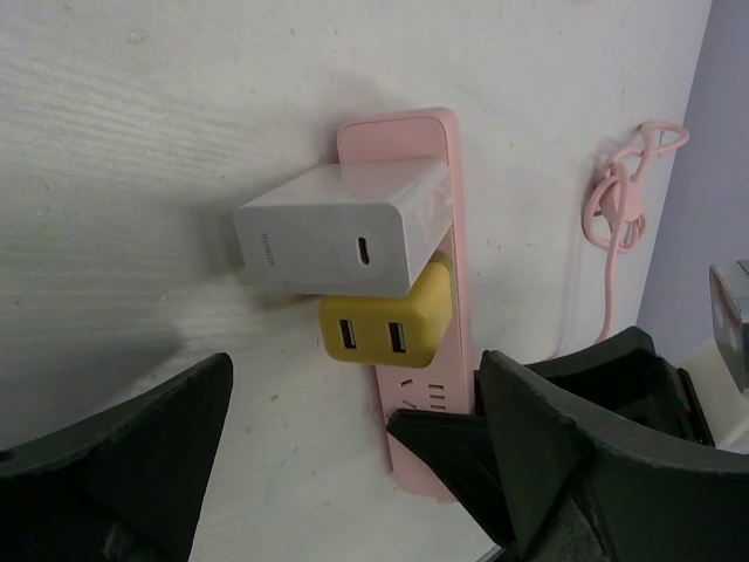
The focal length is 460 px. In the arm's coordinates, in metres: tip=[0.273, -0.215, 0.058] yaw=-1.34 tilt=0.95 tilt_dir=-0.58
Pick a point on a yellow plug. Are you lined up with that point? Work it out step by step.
Yellow plug: pixel (376, 330)
Spot straight below the gripper: (326, 347)
Gap right in the image ~ 0.008 m
Gap up in the image ~ 0.008 m
Image right, in the arm's axes = (cos(yaw), sin(yaw)) = (cos(-1.34), sin(-1.34)) = (0.229, -0.973)
Image up, in the arm's axes = (-sin(yaw), cos(yaw)) = (0.973, 0.229)
Move = gap right * image right + gap up * image up = 0.008 * (0.229, -0.973) + 0.008 * (0.973, 0.229) = (0.010, -0.006) m
Target = tip + move = (0.273, -0.215) + (0.010, -0.006) = (0.283, -0.221) m
Distance to move = sqrt(0.010**2 + (-0.006)**2) = 0.012 m
Lined up (within 0.02 m)? 0.012 < 0.02, so yes
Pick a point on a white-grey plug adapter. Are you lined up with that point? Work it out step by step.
White-grey plug adapter: pixel (349, 228)
Spot straight below the gripper: (326, 347)
Gap right in the image ~ -0.009 m (measured in the arm's xy plane; from this camera angle, the point appears right of the landing spot)
Gap up in the image ~ 0.044 m
Image right, in the arm's axes = (cos(yaw), sin(yaw)) = (cos(-1.34), sin(-1.34)) = (0.229, -0.973)
Image up, in the arm's axes = (-sin(yaw), cos(yaw)) = (0.973, 0.229)
Move = gap right * image right + gap up * image up = -0.009 * (0.229, -0.973) + 0.044 * (0.973, 0.229) = (0.041, 0.019) m
Target = tip + move = (0.273, -0.215) + (0.041, 0.019) = (0.314, -0.196) m
Distance to move = sqrt(0.041**2 + 0.019**2) = 0.045 m
Lined up (within 0.02 m)? 0.045 >= 0.02, so no
